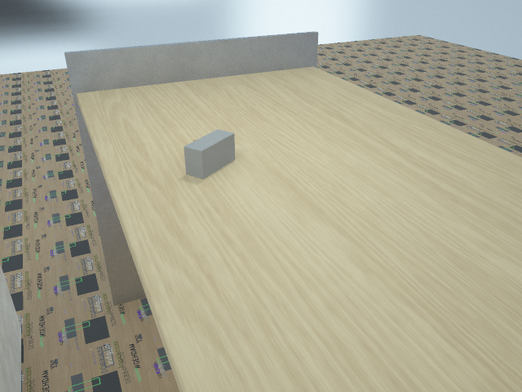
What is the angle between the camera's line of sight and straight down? approx. 61 deg
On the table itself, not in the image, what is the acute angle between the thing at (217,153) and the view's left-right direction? approx. 59 deg
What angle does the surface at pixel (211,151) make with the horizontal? approx. 89 deg
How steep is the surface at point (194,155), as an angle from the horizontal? approx. 90 deg
